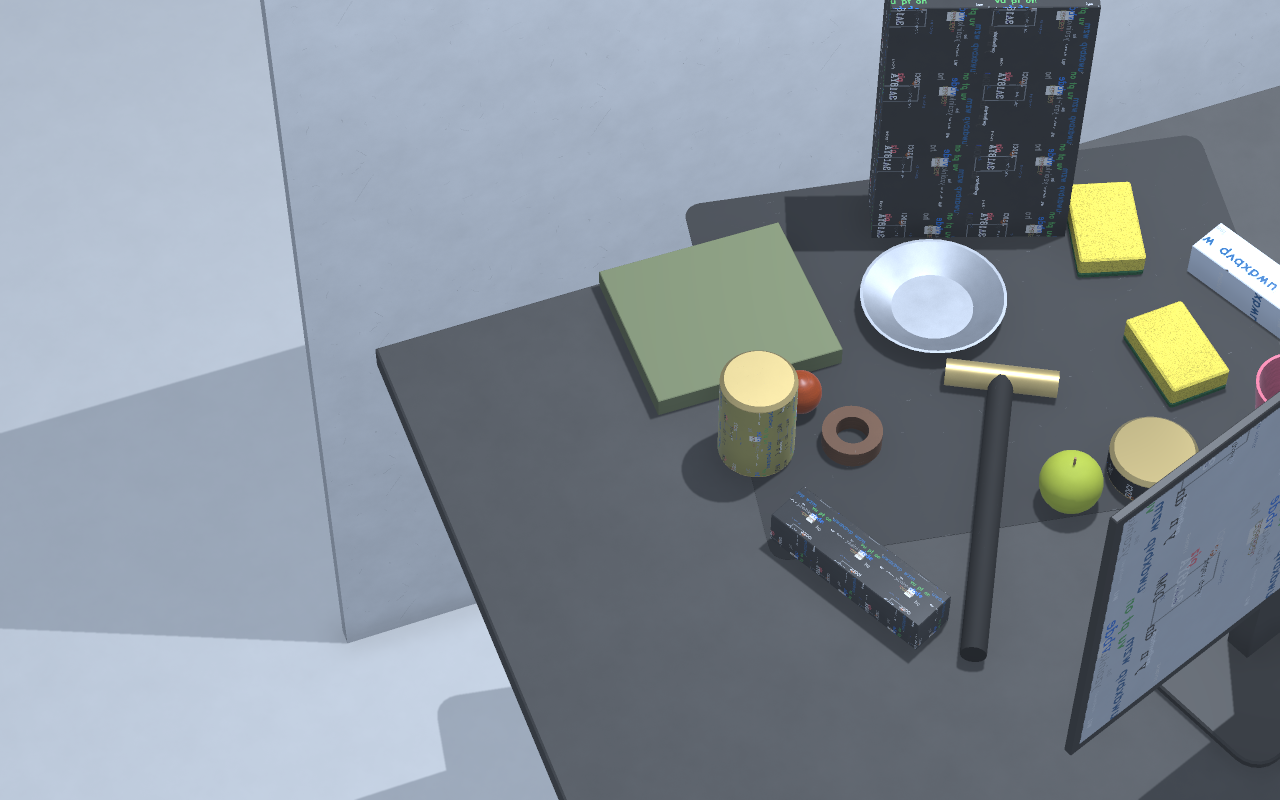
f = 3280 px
[request] What's the distance to the can @ (757, 413) from the camera position?
[reply] 10.0 feet
[request] I need to know which is nearer the camera, the box @ (979, 116) or the spot at pixel (72, 530).
[reply] The box @ (979, 116)
[request] How far into the scene is the spot at pixel (515, 20), counting from the camera?
[reply] 11.0 feet
[request] closest to cam between the spot at pixel (43, 120) and the spot at pixel (681, 241)?
[reply] The spot at pixel (681, 241)
[request] At what distance from the camera does the spot at pixel (911, 92) appear?
[reply] 10.3 feet
[request] camera to the spot at pixel (100, 473) distance pls
[reply] 14.0 feet
[request] How far is the can @ (757, 413) located from the box @ (979, 116)?
[reply] 1.3 feet
[request] How much distance separates the camera from the spot at pixel (1224, 445)?
[reply] 8.5 feet
